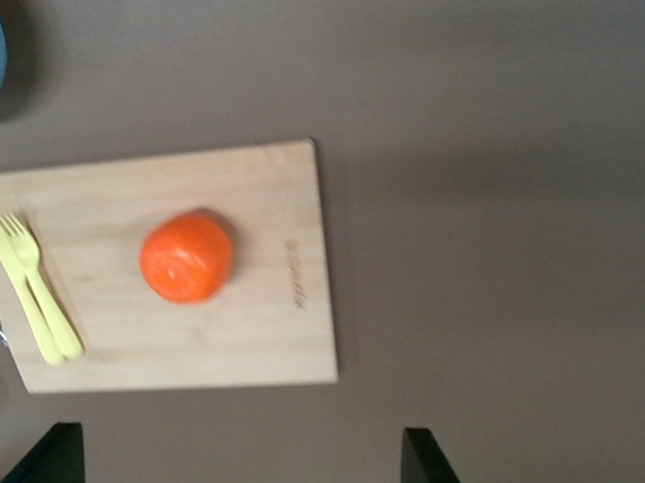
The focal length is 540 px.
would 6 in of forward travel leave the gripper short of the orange yes
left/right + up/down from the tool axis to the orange Approximately 2 in left and 1 in up.
